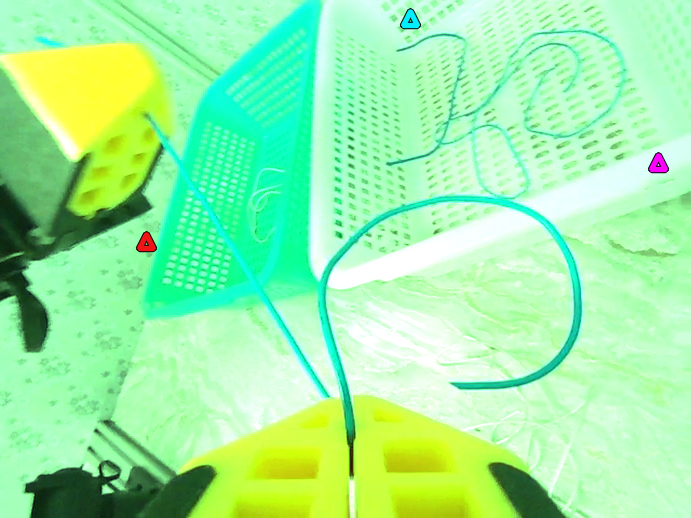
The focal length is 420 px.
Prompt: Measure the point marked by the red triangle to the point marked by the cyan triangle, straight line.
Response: 0.629m

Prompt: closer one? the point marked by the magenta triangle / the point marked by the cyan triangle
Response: the point marked by the magenta triangle

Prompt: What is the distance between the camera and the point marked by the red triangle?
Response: 0.815m

